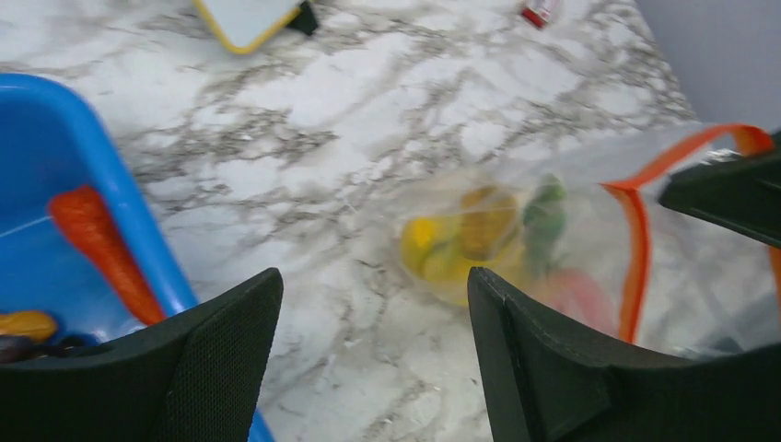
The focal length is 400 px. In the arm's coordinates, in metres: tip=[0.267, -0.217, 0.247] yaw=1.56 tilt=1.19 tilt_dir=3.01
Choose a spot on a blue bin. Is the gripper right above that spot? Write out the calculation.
Blue bin: at (58, 152)
Going straight down, the gripper lands at: (310, 319)
Error right in the image ≈ -0.185 m
Error up in the image ≈ 0.104 m
Image right, in the arm's axes = (cos(yaw), sin(yaw)) = (cos(1.56), sin(1.56)) = (0.011, 1.000)
Image up, in the arm's axes = (-sin(yaw), cos(yaw)) = (-1.000, 0.011)
Move = error right × image right + error up × image up = -0.185 × (0.011, 1.000) + 0.104 × (-1.000, 0.011) = (-0.106, -0.184) m
Target = tip + move = (0.267, -0.217) + (-0.106, -0.184) = (0.161, -0.401) m
Length of the move = √((-0.106)² + (-0.184)²) = 0.212 m
Lined up (within 0.02 m)? 0.212 ≥ 0.02, so no
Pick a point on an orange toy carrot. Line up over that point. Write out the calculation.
Orange toy carrot: at (76, 207)
Going straight down, the gripper lands at: (310, 319)
Error right in the image ≈ -0.183 m
Error up in the image ≈ 0.077 m
Image right, in the arm's axes = (cos(yaw), sin(yaw)) = (cos(1.56), sin(1.56)) = (0.011, 1.000)
Image up, in the arm's axes = (-sin(yaw), cos(yaw)) = (-1.000, 0.011)
Move = error right × image right + error up × image up = -0.183 × (0.011, 1.000) + 0.077 × (-1.000, 0.011) = (-0.079, -0.182) m
Target = tip + move = (0.267, -0.217) + (-0.079, -0.182) = (0.188, -0.399) m
Length of the move = √((-0.079)² + (-0.182)²) = 0.198 m
Lined up already (within 0.02 m)? 0.198 ≥ 0.02, so no
